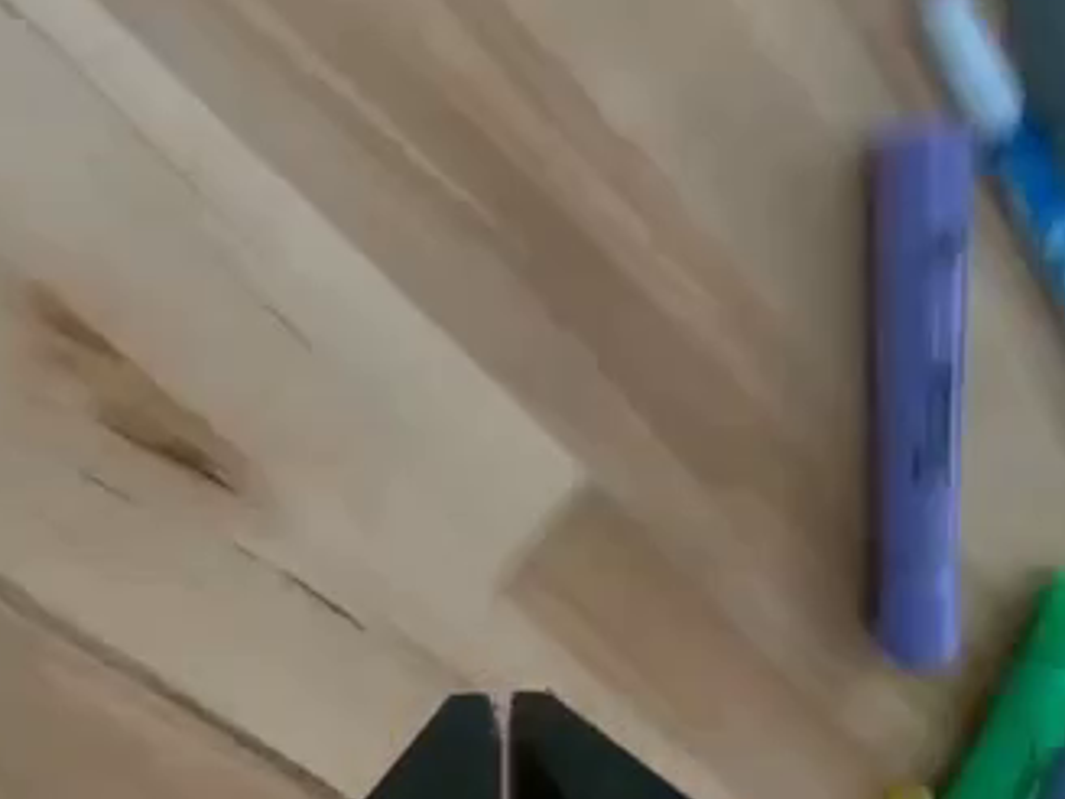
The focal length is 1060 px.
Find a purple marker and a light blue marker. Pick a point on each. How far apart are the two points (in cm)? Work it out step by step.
Purple marker: at (927, 147), depth ≈ 22.5 cm
Light blue marker: at (1050, 215), depth ≈ 23.7 cm
Difference in the image plane ≈ 3.6 cm
Depth difference = 23.7 - 22.5 = 1.2 cm
Total distance = sqrt(difference in the image plane^2 + depth difference^2) = sqrt(3.6^2 + 1.2^2) = 3.8 cm
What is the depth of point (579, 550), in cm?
23.9
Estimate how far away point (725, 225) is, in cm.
22.9
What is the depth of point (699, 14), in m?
0.216
